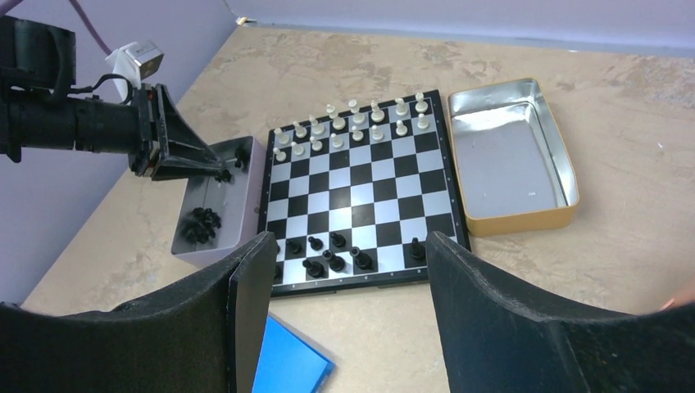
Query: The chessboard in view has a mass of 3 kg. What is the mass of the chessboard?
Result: The chessboard has a mass of 3 kg.
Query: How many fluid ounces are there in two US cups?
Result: There are 16 US fluid ounces in two US cups.
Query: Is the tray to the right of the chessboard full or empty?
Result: Empty
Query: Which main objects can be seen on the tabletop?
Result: Chessboard, chess pieces, two trays, blue flat object
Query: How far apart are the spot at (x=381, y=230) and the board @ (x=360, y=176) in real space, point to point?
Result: 90 millimeters.
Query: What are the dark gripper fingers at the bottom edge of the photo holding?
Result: Nothing
